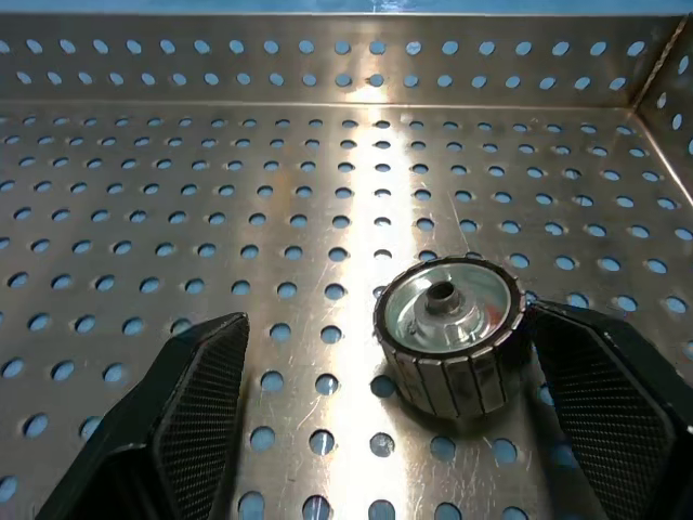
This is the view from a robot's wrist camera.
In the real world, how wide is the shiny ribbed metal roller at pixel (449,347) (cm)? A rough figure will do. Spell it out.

Three centimetres

